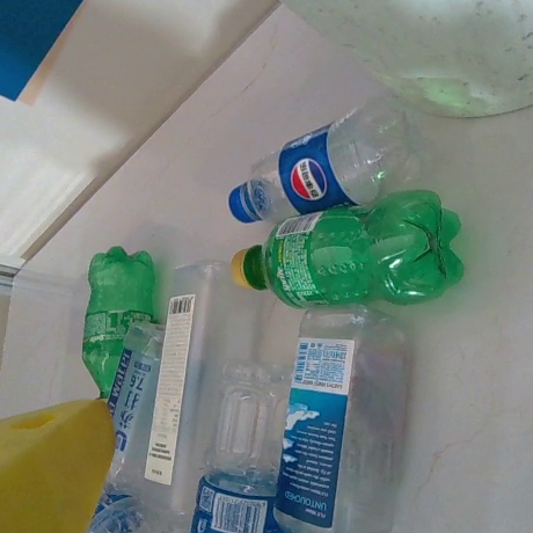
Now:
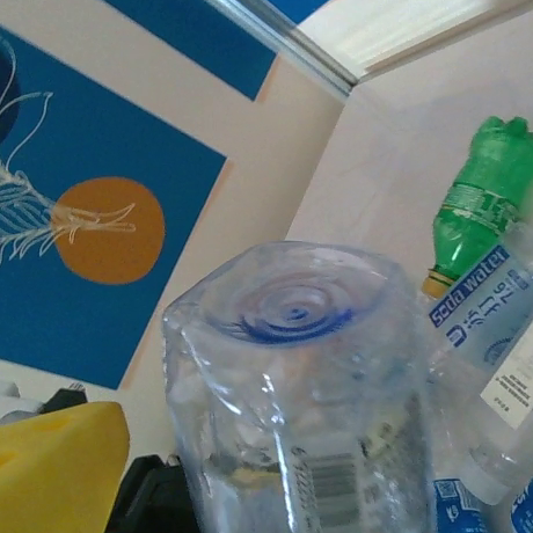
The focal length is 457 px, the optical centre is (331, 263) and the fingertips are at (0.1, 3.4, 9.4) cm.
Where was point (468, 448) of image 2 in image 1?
out of view
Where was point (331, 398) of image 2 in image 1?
out of view
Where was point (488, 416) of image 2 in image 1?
[156, 489]
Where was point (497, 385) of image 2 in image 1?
[151, 458]
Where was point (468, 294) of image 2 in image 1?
[116, 400]
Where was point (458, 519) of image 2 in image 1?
out of view
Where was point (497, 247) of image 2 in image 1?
[123, 350]
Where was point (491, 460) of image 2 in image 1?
[177, 526]
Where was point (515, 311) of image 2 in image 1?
[150, 391]
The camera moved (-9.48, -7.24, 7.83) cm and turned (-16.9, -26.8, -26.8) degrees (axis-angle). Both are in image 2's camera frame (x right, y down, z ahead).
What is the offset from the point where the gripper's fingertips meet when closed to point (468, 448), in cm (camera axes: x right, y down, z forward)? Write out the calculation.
Match in image 1: out of view, so can't triangulate
Estimated depth ≈ 29.7 cm
Right of the camera ≈ 9.0 cm
Down from the camera ≈ 12.2 cm
From the fingertips = (right, down, depth) - fingertips = (9.0, 12.2, 29.7) - (0.1, 3.4, 9.4) = (8.9, 8.8, 20.3) cm
If I closed now, would that point be between the fingertips? no
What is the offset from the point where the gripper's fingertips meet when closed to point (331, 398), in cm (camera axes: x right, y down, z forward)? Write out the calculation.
Match in image 1: out of view, so can't triangulate
Estimated depth ≈ 8.9 cm
Right of the camera = (x - centre x) × depth / focal length = (331 - 331) × 8.9 / 457 = 0.0 cm
Down from the camera = (y - centre y) × depth / focal length = (398 - 263) × 8.9 / 457 = 2.6 cm
From the fingertips = (right, down, depth) - fingertips = (0.0, 2.6, 8.9) - (0.1, 3.4, 9.4) = (-0.1, -0.8, -0.5) cm
If I closed now, would that point be between the fingertips? yes
